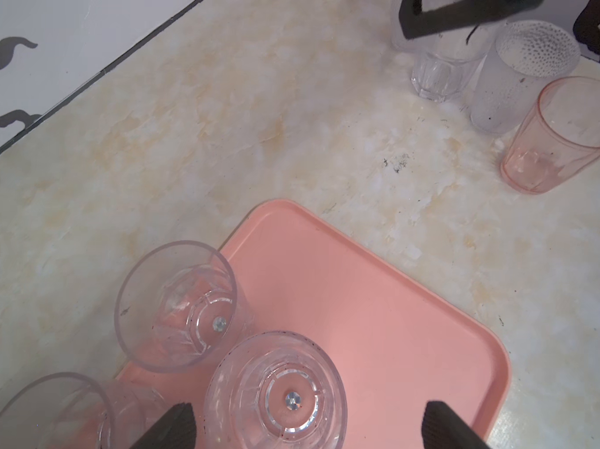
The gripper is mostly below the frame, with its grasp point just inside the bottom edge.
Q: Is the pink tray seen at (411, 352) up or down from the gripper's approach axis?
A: Down.
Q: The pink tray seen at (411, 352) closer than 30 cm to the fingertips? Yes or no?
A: Yes.
